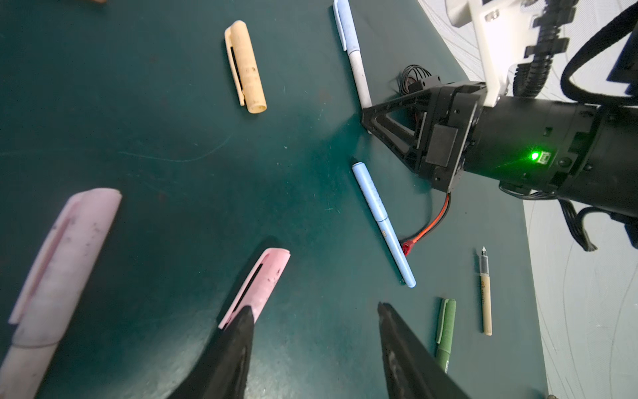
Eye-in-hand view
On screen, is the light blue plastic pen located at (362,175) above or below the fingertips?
above
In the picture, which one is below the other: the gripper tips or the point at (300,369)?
the point at (300,369)
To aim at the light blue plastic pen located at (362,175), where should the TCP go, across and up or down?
right by 4.7 centimetres / up by 0.7 centimetres
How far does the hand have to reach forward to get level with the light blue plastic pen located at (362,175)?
13.2 centimetres
